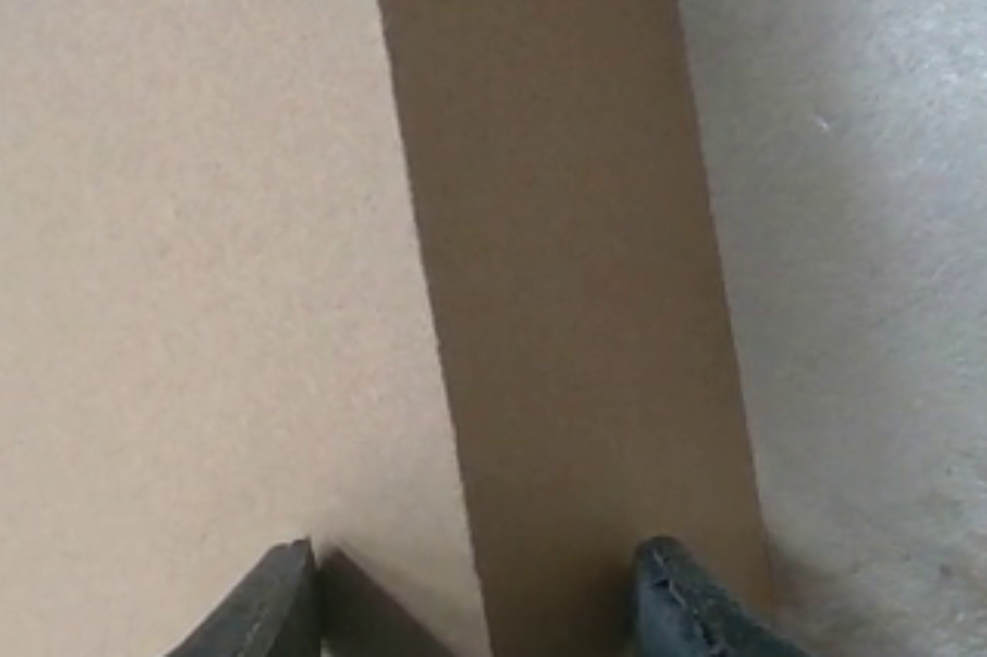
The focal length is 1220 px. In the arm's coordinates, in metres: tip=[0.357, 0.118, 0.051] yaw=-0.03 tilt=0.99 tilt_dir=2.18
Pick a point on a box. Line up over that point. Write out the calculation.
Box: pixel (217, 26)
Going straight down, the gripper lands at: (492, 558)
Error right in the image ≈ -0.028 m
Error up in the image ≈ 0.064 m
Image right, in the arm's axes = (cos(yaw), sin(yaw)) = (cos(-0.03), sin(-0.03)) = (1.000, -0.030)
Image up, in the arm's axes = (-sin(yaw), cos(yaw)) = (0.030, 1.000)
Move = error right × image right + error up × image up = -0.028 × (1.000, -0.030) + 0.064 × (0.030, 1.000) = (-0.026, 0.065) m
Target = tip + move = (0.357, 0.118) + (-0.026, 0.065) = (0.331, 0.183) m
Length of the move = √((-0.026)² + 0.065²) = 0.070 m
Already lined up (within 0.02 m)? 0.070 ≥ 0.02, so no
